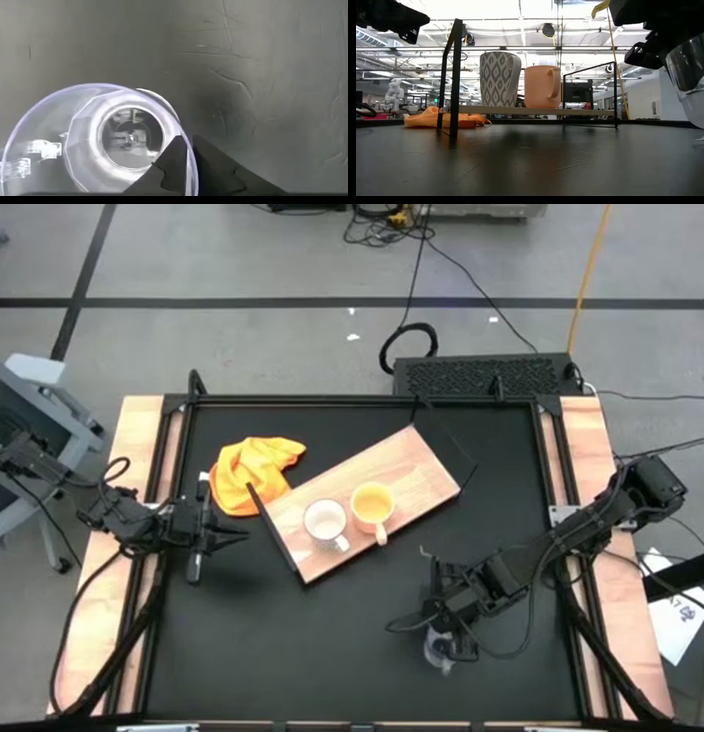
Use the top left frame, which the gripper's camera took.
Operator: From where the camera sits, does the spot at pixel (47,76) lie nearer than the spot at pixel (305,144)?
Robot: no
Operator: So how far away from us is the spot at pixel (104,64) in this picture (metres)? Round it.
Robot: 0.18 metres
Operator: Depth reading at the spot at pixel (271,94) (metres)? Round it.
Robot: 0.16 metres
